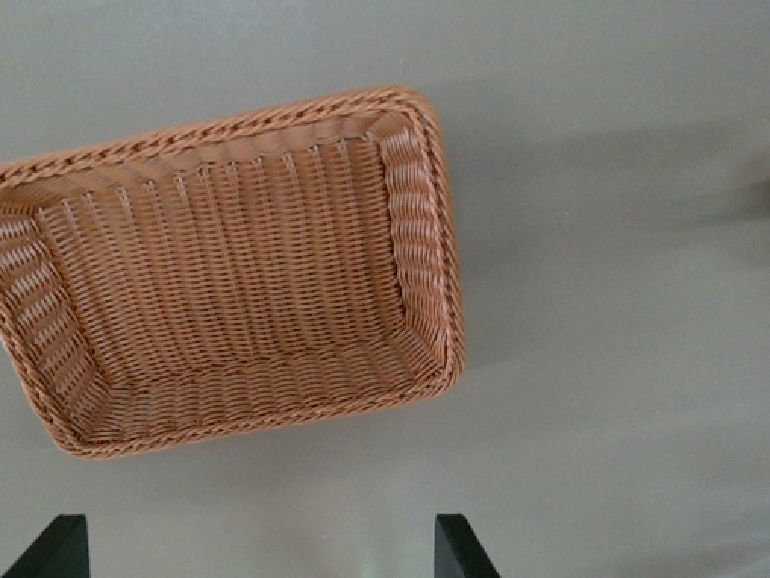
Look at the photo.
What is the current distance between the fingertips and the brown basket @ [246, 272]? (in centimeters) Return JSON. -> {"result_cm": 33.6}
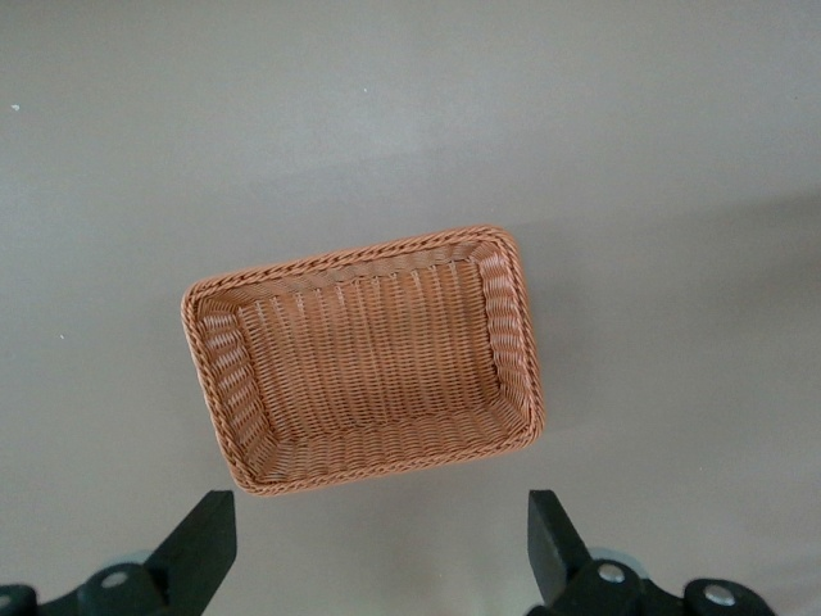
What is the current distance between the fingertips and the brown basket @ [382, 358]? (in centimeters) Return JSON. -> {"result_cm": 40.6}
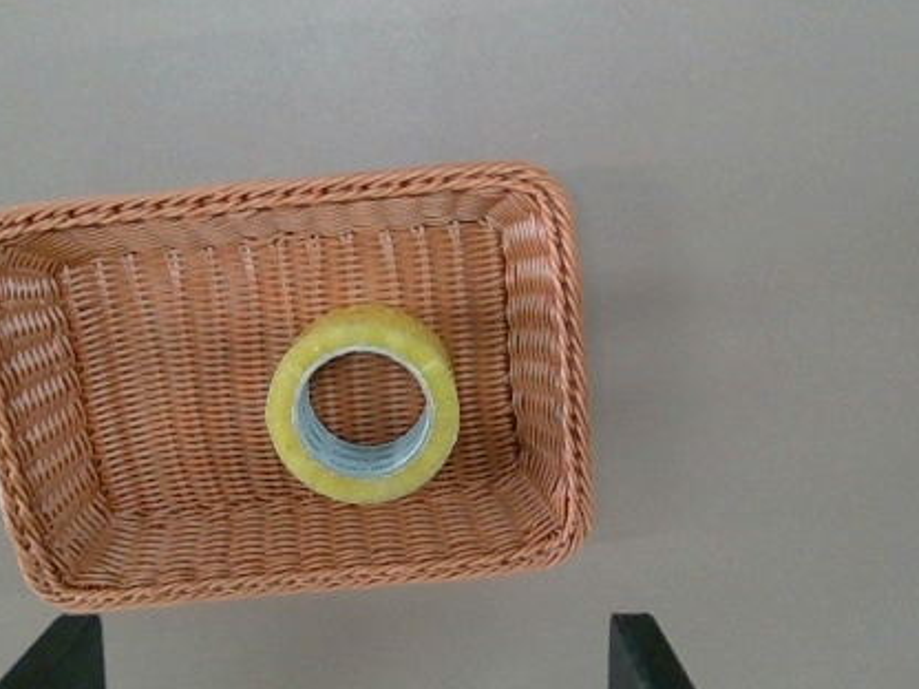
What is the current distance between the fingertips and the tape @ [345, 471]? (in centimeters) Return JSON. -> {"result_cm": 35.1}
